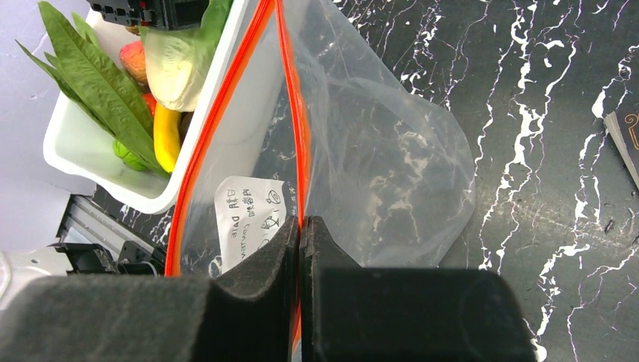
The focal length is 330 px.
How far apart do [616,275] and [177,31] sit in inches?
18.91

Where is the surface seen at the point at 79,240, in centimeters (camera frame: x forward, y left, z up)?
(65.8, 48.9, -11.3)

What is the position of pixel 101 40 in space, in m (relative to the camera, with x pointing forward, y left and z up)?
(0.482, 0.326, 0.215)

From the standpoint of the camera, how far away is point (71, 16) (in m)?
0.584

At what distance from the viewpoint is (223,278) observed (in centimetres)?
8.1

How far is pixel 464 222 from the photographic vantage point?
0.337 m

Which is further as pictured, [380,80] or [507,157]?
[380,80]

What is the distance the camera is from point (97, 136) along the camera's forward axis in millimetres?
515

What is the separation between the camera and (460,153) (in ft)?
1.153

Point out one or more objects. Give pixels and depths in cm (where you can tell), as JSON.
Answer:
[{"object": "zip-top bag", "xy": [377, 151], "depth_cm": 39.6}, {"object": "zipper", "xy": [219, 113]}, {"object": "dark packet", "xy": [625, 136]}]

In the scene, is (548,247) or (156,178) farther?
(156,178)

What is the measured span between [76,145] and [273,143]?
1.009 ft

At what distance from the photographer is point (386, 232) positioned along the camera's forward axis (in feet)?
1.200

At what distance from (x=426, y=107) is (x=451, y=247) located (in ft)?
0.528

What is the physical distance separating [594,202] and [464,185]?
0.110 meters

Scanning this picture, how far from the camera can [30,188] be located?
0.620 meters

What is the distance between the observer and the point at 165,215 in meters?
0.553

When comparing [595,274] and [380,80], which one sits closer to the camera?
[595,274]
